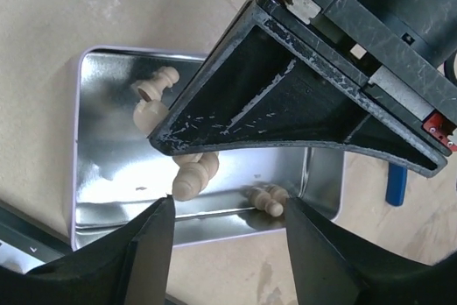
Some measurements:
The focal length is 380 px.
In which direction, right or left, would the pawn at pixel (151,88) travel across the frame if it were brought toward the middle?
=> right
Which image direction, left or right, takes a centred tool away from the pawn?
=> right
